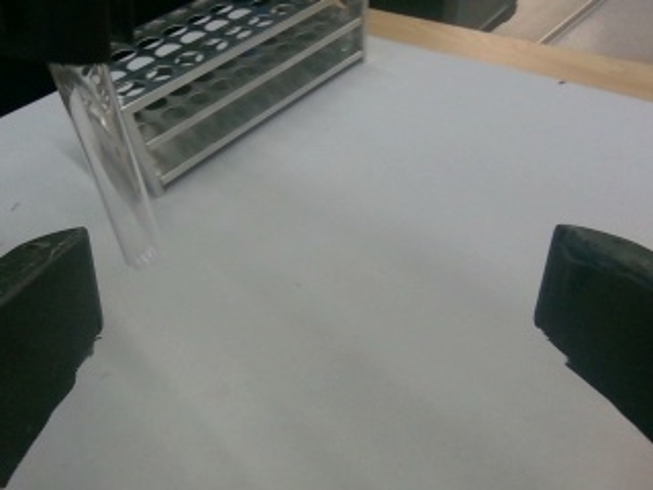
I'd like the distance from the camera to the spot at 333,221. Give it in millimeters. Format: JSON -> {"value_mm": 285}
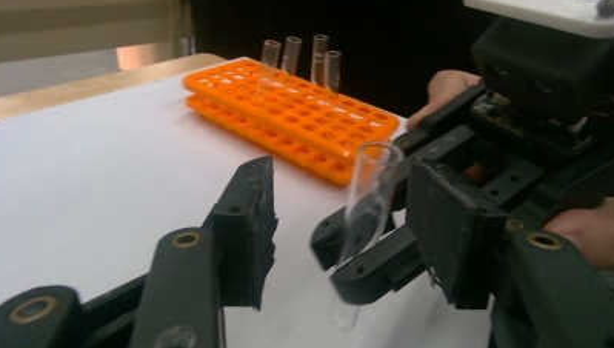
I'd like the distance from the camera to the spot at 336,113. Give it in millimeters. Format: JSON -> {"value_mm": 382}
